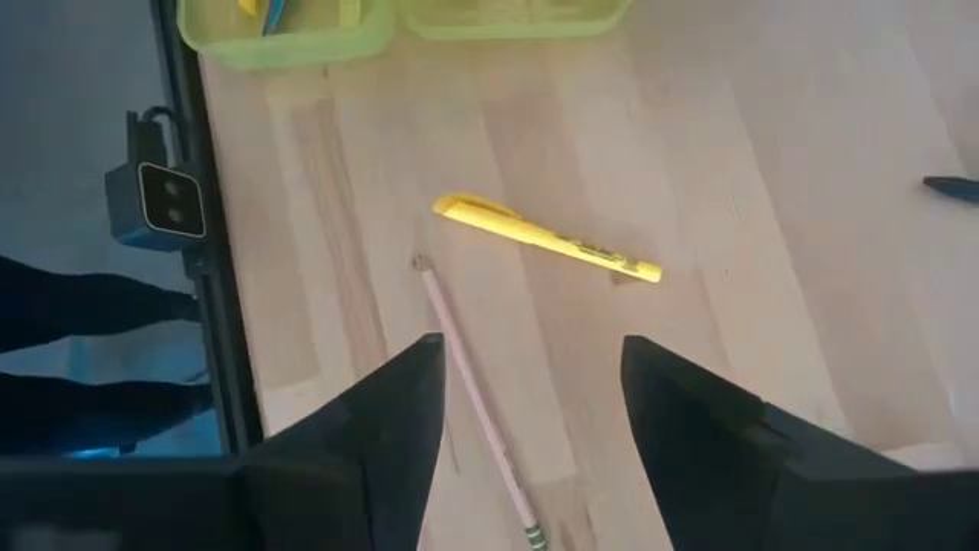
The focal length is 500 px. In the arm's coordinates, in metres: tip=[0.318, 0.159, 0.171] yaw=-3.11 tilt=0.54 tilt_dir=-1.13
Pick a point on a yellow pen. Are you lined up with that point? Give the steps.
Yellow pen: at (543, 238)
Going straight down, the gripper lands at: (578, 344)
Gap right in the image: about -0.018 m
Gap up in the image: about 0.061 m
Image right, in the arm's axes = (cos(yaw), sin(yaw)) = (cos(-3.11), sin(-3.11)) = (-1.000, -0.032)
Image up, in the arm's axes = (-sin(yaw), cos(yaw)) = (0.032, -1.000)
Move = gap right * image right + gap up * image up = -0.018 * (-1.000, -0.032) + 0.061 * (0.032, -1.000) = (0.020, -0.060) m
Goal = tip + move = (0.318, 0.159) + (0.020, -0.060) = (0.338, 0.099) m
Distance to move = sqrt(0.020^2 + (-0.060)^2) = 0.063 m
Lined up (within 0.02 m)? 0.063 >= 0.02, so no
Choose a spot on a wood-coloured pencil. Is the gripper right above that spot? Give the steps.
Wood-coloured pencil: at (474, 398)
Going straight down, the gripper lands at: (578, 344)
Gap right in the image: about -0.059 m
Gap up in the image: about -0.031 m
Image right, in the arm's axes = (cos(yaw), sin(yaw)) = (cos(-3.11), sin(-3.11)) = (-1.000, -0.032)
Image up, in the arm's axes = (-sin(yaw), cos(yaw)) = (0.032, -1.000)
Move = gap right * image right + gap up * image up = -0.059 * (-1.000, -0.032) + (-0.031) * (0.032, -1.000) = (0.058, 0.033) m
Goal = tip + move = (0.318, 0.159) + (0.058, 0.033) = (0.376, 0.192) m
Distance to move = sqrt(0.058^2 + 0.033^2) = 0.067 m
Lined up (within 0.02 m)? 0.067 >= 0.02, so no
